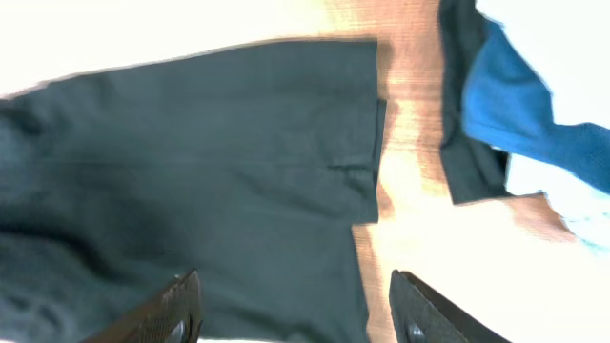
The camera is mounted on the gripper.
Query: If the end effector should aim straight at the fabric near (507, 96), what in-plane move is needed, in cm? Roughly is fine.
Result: 13 to the right and 3 up
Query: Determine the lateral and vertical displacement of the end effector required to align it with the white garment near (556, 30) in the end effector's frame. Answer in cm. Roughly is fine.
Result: 12 to the right and 7 up
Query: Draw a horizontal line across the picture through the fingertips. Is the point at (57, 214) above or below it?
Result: above
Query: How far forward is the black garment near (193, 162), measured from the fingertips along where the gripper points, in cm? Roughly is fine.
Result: 23
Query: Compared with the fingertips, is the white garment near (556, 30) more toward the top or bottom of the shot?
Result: top
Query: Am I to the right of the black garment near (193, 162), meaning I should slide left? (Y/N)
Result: Y
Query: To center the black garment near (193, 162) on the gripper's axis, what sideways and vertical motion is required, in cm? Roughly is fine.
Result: 12 to the left and 6 down
